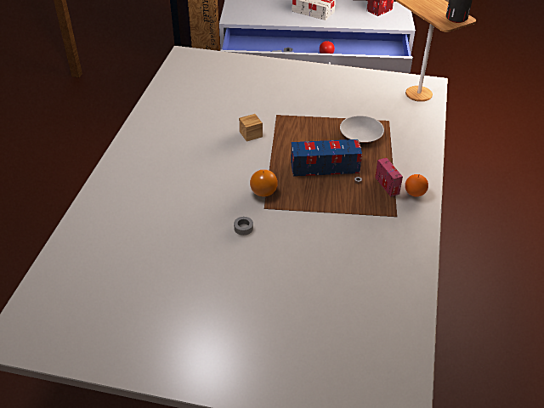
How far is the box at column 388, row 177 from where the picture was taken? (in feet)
6.0 ft
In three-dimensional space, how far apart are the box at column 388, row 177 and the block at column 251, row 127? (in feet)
1.5 ft
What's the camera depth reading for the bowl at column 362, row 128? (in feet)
6.8 ft
